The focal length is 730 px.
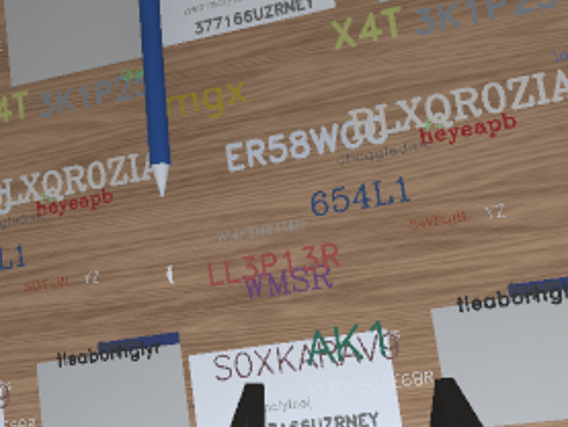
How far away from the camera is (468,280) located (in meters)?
0.327

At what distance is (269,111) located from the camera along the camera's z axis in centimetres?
35.7

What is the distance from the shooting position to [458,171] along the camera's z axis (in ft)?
1.089

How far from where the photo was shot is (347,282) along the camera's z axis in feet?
1.116

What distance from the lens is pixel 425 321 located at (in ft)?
1.082

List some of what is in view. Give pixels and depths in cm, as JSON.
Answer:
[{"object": "pen", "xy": [154, 76], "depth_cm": 36.3}]

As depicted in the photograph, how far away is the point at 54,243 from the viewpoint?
0.379 meters

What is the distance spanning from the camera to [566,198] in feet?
1.048

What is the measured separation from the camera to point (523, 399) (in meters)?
0.317
